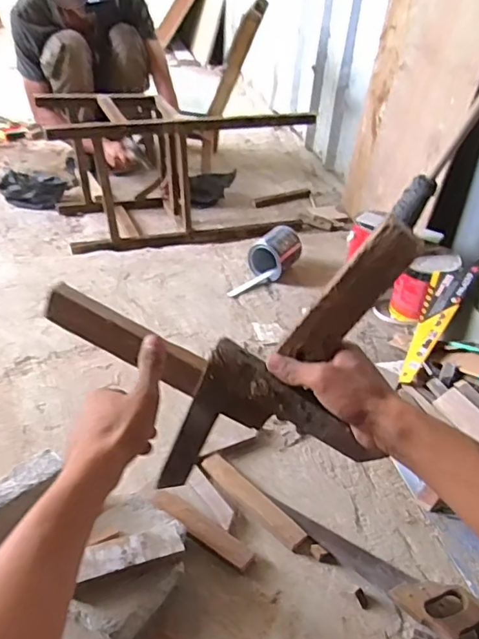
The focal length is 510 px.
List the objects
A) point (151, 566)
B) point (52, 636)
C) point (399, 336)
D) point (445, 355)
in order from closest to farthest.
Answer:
point (52, 636) → point (151, 566) → point (445, 355) → point (399, 336)

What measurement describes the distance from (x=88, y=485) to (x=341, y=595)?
22.05 inches

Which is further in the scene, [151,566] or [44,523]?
[151,566]

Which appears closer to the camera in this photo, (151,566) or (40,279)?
(151,566)

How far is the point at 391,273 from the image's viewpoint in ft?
1.356

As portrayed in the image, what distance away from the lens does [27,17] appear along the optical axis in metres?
1.862

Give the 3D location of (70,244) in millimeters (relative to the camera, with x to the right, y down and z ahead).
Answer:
(-507, -204, 1690)

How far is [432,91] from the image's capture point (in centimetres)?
146.2

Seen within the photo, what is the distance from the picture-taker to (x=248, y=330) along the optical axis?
1.313m

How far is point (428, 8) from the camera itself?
58.75 inches

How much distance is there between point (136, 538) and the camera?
708 millimetres

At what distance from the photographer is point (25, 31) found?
6.177 ft

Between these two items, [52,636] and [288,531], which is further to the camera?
[288,531]

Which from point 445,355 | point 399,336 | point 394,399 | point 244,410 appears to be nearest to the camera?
point 394,399

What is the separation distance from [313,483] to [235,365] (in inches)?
21.51

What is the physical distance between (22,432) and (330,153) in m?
1.784

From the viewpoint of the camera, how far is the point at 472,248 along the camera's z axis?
56.71 inches

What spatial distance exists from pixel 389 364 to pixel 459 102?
65.4 centimetres

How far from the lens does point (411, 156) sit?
152.8 cm

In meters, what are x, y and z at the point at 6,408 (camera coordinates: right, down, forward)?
(-0.473, 0.191, 1.065)

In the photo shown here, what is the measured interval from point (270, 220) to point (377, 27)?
72.4 centimetres

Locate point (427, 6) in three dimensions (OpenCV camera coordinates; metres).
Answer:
(0.495, -0.779, 1.503)

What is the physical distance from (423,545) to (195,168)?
5.862 ft
